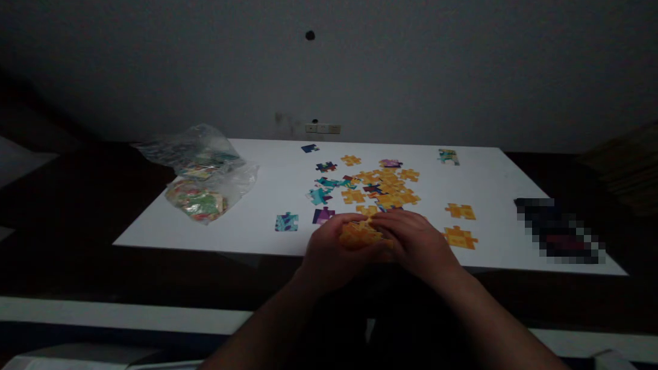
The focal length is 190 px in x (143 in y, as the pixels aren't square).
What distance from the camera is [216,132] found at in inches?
14.30

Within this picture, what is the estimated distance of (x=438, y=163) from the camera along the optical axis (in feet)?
1.710

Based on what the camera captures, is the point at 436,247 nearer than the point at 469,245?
Yes

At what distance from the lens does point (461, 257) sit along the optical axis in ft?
1.048

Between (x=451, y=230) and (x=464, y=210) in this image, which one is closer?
(x=451, y=230)

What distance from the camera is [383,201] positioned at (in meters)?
0.414

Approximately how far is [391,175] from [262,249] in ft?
1.211

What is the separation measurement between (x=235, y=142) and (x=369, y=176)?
0.446 m

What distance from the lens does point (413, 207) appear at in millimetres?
406

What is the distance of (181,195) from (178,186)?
0.046 metres

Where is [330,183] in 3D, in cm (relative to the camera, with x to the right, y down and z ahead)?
(0.2, -0.4, 45.4)

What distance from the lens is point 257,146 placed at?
576 millimetres

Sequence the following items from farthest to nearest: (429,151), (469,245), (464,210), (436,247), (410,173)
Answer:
(429,151)
(410,173)
(464,210)
(469,245)
(436,247)

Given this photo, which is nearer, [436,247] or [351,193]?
[436,247]

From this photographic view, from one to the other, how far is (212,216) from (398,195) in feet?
1.321

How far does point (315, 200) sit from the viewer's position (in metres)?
0.414

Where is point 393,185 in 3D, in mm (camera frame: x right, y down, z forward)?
(153, 2, 446)

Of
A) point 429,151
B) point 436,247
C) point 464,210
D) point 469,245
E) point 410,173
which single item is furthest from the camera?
point 429,151

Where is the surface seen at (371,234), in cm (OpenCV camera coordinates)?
(6.2, 9.5, 26.8)

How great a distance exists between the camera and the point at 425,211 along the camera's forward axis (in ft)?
1.310

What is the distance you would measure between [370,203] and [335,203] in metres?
0.077

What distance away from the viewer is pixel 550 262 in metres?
0.345

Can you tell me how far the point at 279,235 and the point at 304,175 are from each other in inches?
8.11
